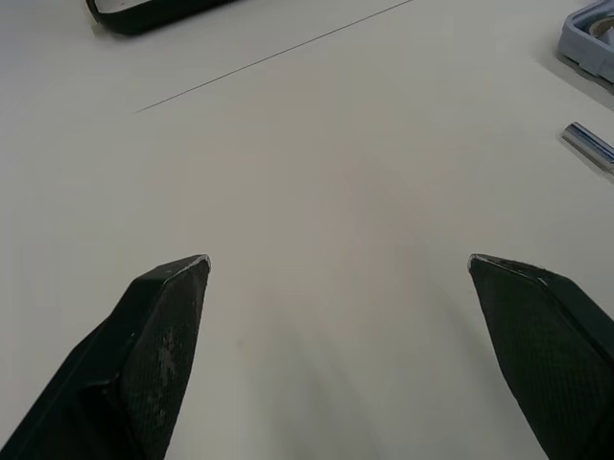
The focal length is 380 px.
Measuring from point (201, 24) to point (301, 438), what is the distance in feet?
1.171

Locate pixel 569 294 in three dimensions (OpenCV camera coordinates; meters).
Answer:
(0.048, 0.012, 0.068)

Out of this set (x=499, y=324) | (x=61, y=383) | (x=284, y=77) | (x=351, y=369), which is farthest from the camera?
(x=284, y=77)

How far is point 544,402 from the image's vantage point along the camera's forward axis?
71mm

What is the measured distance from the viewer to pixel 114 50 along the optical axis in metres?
0.337

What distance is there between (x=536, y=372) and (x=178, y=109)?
0.277m

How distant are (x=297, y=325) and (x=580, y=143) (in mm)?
191

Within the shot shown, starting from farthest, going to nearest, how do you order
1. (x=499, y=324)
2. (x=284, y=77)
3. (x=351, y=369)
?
(x=284, y=77), (x=351, y=369), (x=499, y=324)

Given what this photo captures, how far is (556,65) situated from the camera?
0.824ft

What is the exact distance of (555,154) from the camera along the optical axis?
0.692 ft

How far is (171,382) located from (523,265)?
0.256 ft

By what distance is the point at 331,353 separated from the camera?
15.9cm

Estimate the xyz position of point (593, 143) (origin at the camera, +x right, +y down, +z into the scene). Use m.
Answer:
(0.160, -0.049, 0.209)

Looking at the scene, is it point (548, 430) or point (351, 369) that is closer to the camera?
point (548, 430)

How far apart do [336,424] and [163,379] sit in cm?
9.6

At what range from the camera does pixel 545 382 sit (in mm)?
71

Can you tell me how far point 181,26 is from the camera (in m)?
0.349

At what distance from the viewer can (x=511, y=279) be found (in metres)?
0.081

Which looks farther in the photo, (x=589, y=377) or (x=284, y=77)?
(x=284, y=77)

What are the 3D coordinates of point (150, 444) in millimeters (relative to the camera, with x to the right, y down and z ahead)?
(-27, 37, 63)

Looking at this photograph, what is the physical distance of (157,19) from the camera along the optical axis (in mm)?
340

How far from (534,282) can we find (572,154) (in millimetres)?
180

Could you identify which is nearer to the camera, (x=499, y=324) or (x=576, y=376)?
(x=576, y=376)
